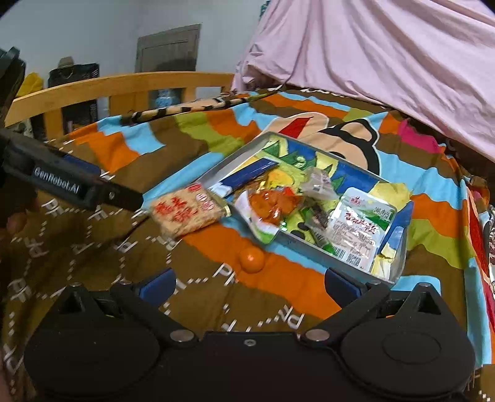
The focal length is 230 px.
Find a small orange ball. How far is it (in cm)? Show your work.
Position in the image: (251, 257)
Edge pixels: (251, 246), (251, 273)
Size in pixels = 273 - 246 = 27 px
True size: about 3.5 cm
Distance = focal length * true size / size in pixels = 230 * 3.5 / 27 = 29.8 cm
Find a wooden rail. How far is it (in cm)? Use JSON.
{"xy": [126, 91], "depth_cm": 49.5}
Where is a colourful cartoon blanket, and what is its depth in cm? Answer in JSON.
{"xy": [148, 152], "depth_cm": 39.0}
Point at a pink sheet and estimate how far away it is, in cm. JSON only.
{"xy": [399, 60], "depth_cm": 49.1}
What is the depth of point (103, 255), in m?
0.239
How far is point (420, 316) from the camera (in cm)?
5.5
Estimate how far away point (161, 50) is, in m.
1.439
